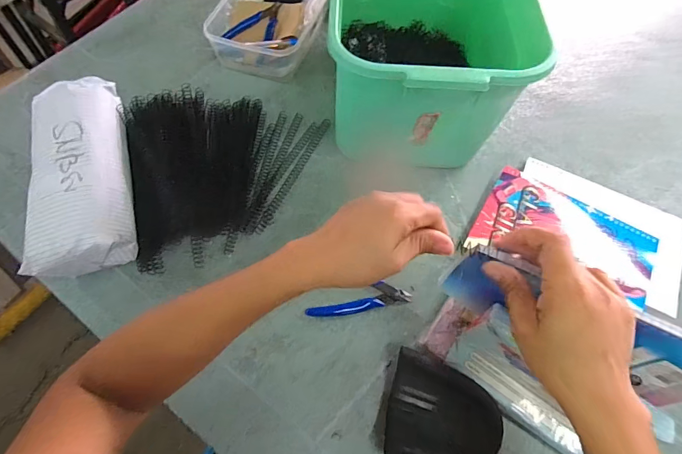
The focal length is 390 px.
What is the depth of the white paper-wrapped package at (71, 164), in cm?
50.2
